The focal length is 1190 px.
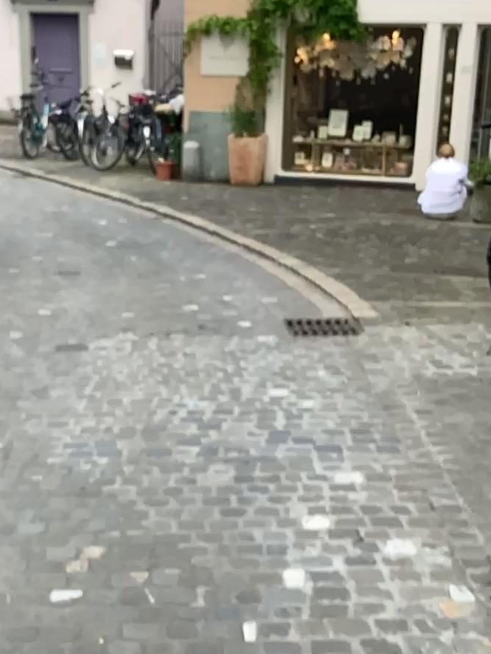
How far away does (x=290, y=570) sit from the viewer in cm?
349

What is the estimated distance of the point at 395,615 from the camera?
10.6 feet

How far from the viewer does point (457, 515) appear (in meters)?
3.92

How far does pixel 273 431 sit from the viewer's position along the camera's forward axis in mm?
4708

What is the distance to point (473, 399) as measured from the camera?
5092 mm

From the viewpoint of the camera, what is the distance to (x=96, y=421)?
4797mm

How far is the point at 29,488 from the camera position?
4.11 meters
